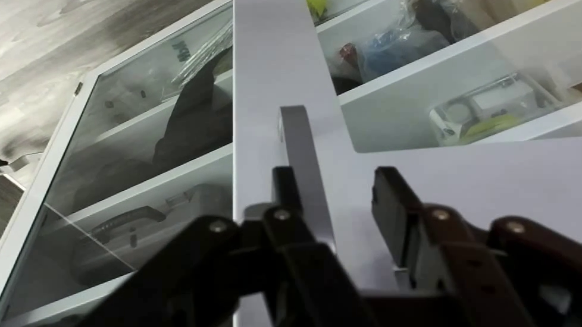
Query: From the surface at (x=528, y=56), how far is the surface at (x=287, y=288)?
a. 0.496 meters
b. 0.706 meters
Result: b
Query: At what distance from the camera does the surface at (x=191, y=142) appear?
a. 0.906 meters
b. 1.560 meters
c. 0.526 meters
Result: a
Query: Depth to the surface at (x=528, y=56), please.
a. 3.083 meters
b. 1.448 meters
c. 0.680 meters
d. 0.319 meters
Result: c
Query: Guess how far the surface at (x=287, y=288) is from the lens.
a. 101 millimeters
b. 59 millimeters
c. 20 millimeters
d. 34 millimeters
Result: a
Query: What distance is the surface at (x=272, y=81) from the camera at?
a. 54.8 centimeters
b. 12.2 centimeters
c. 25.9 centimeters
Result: c
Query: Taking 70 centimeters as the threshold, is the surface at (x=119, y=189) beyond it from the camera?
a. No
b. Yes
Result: b
